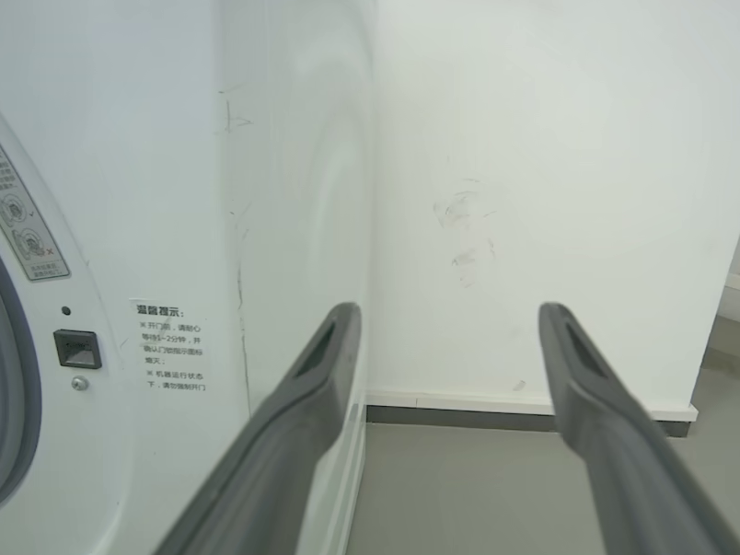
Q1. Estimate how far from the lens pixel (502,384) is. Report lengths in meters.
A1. Depth: 0.930 m.

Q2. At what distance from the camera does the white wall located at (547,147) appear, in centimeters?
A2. Depth: 77.8 cm.

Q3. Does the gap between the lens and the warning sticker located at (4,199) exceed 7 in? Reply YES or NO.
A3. YES.

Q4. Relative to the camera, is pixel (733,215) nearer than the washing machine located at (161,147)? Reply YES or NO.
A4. NO.

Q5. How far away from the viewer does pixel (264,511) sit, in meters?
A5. 0.065 m, roughly.

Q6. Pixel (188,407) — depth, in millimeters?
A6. Maybe 254 mm.

